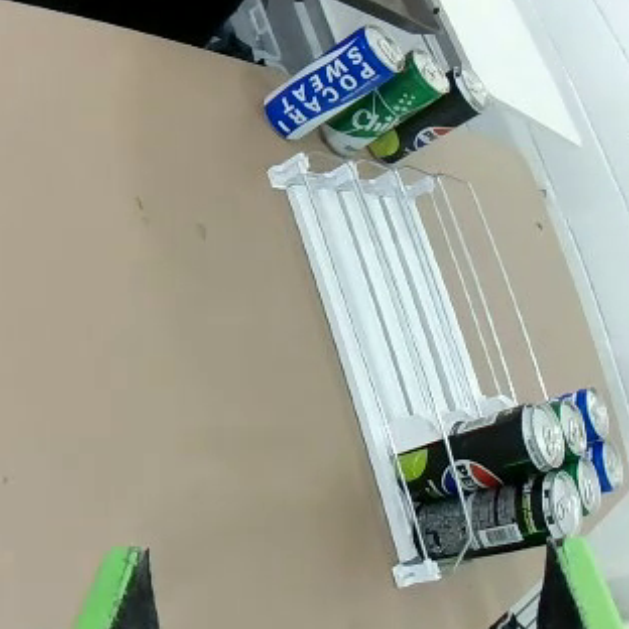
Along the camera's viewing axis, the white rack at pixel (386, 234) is 72.6 cm out.
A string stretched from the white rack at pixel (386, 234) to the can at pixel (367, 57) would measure 19.7 cm.
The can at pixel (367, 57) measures 4.9 cm across.
